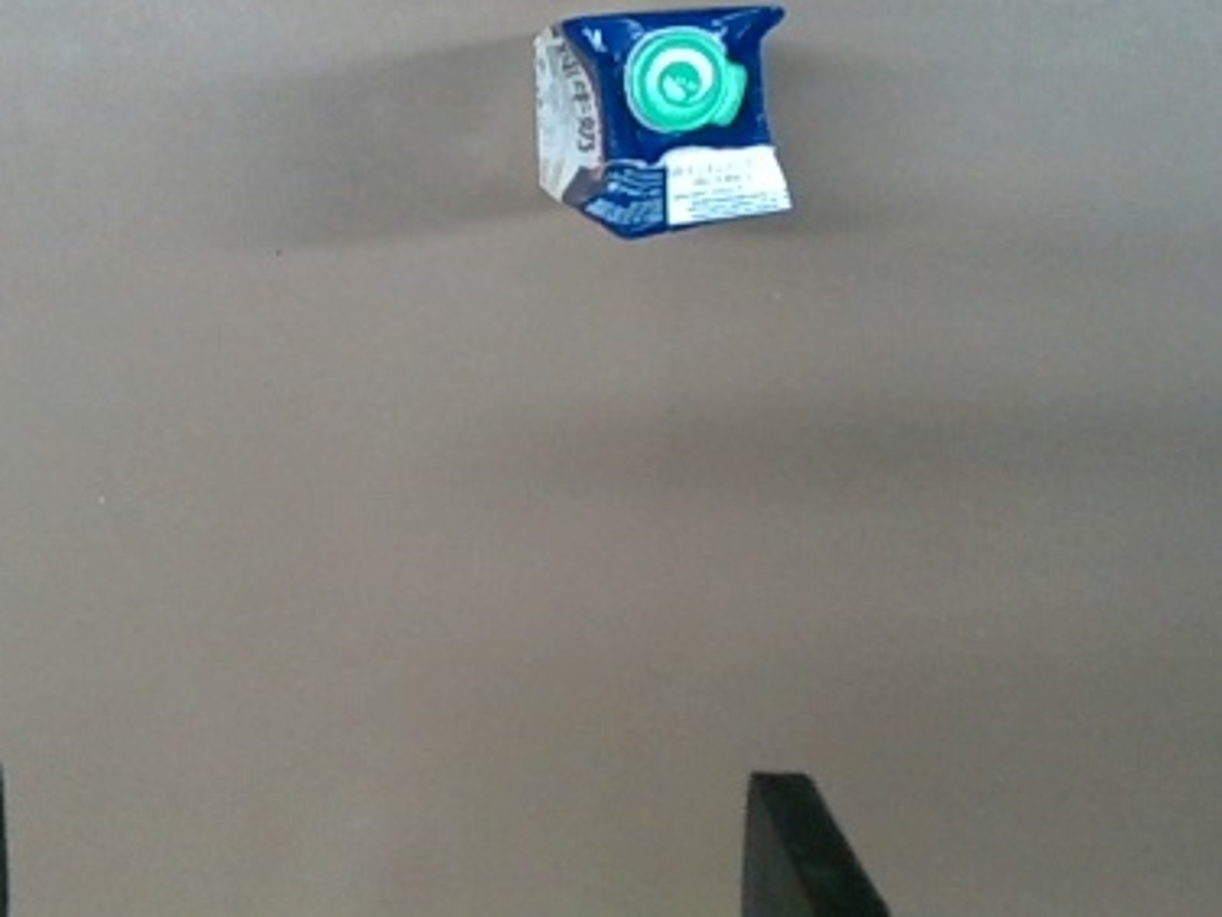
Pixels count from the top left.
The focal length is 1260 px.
Before I do anything, I need to know how wide the green cap at (687, 89) is. [cm] Roughly is fine. Answer in a sentence.
Answer: To grasp the green cap at (687, 89), the gripper must open about 4 cm.
camera to the green cap at (687, 89) distance pls
[cm] Roughly is fine. Answer in a sentence.
Answer: Looking through the camera, the green cap at (687, 89) is about 40 cm away.
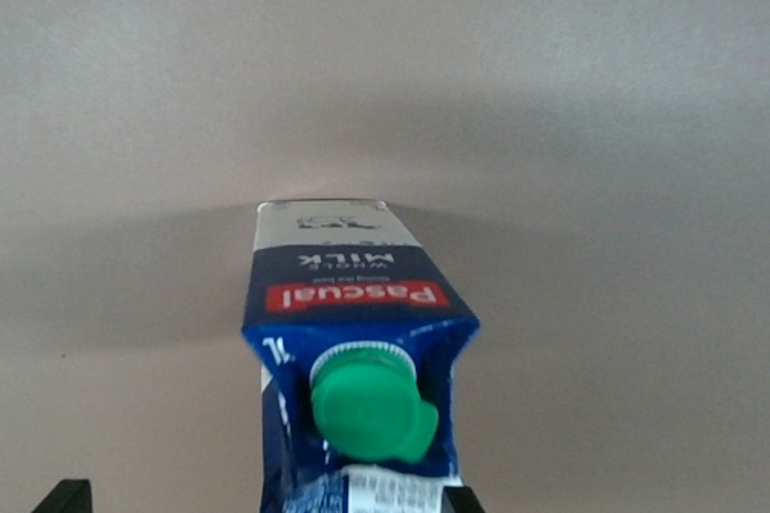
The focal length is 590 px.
camera to the green cap distance pls
[cm] Roughly is fine. Answer in a sentence.
Answer: Looking through the camera, the green cap is about 17 cm away.
